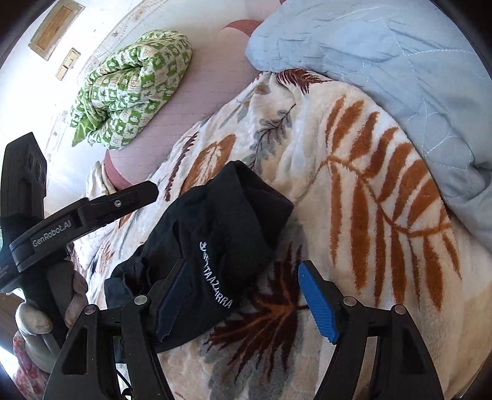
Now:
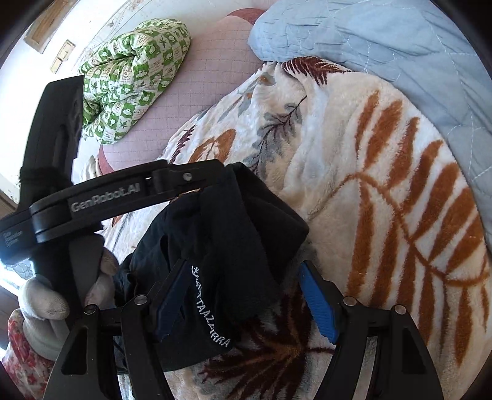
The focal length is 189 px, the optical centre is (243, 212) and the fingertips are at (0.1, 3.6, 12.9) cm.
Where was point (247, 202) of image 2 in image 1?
[246, 189]
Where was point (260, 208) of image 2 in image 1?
[256, 195]
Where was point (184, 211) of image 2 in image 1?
[193, 199]
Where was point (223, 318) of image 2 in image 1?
[226, 282]
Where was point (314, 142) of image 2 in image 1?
[298, 140]
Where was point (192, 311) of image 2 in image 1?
[200, 281]
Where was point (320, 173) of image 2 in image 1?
[303, 164]
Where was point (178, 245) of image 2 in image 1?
[188, 228]
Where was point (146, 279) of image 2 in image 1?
[159, 261]
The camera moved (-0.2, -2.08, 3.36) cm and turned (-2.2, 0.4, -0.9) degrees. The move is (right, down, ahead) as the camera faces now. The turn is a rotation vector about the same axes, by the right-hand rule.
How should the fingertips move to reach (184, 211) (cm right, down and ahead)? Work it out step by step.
Same point in image 1: (193, 199)
Lens distortion: small
Without the rotation = (193, 199) rotated by (2.2, -0.4, 0.9) degrees = (192, 191)
Shift in y = 191 - 211 = -20 px
Pixels from centre = 191 - 212 = -21 px
Depth = (focal length * move down - pixels from centre * move ahead) / shift = (189 * (-2.08) - (-21) * 3.36) / (-20) = (-393.12 - (-70.56)) / (-20) = -322.56 / (-20) = 16.1 cm
Right of the camera ~ -5.2 cm
Down from the camera ~ -0.1 cm
Offset = (right, down, depth) - fingertips = (-5.2, -0.1, 16.1) - (0.1, 3.6, 12.9) = (-5.3, -3.7, 3.2) cm
Between the fingers? no
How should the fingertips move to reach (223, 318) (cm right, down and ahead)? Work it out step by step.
Same point in image 1: (226, 282)
Lens distortion: too large to triangulate
Estimated depth ~ 11.0 cm
Right of the camera ~ -1.3 cm
Down from the camera ~ 7.0 cm
Offset = (right, down, depth) - fingertips = (-1.3, 7.0, 11.0) - (0.1, 3.6, 12.9) = (-1.4, 3.4, -1.9) cm
Between the fingers? no
